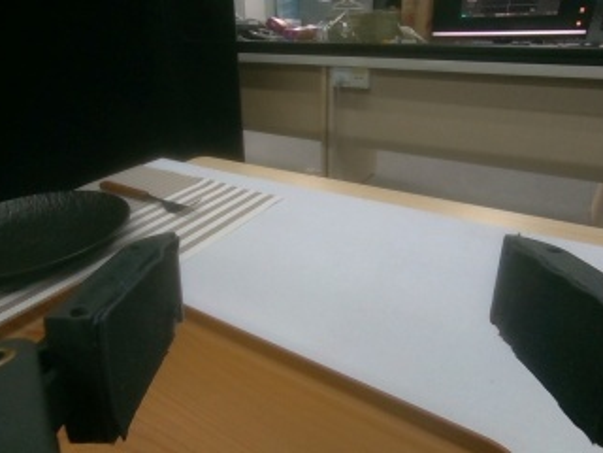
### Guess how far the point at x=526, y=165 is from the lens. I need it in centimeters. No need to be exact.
160 centimeters

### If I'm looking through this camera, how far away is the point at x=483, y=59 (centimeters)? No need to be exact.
147 centimeters

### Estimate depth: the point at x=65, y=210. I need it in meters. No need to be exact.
0.50 meters

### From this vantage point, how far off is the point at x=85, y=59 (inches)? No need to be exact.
26 inches

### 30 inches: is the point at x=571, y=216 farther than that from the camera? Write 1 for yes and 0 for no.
1

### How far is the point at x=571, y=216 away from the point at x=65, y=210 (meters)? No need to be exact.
1.95 meters

